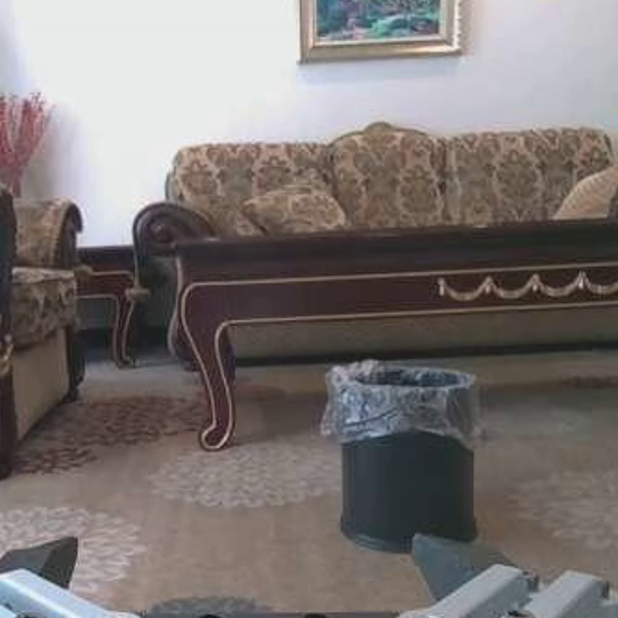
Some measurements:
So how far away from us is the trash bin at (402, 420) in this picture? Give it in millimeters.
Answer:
around 1072 millimeters
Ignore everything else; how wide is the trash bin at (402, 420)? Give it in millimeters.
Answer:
around 198 millimeters
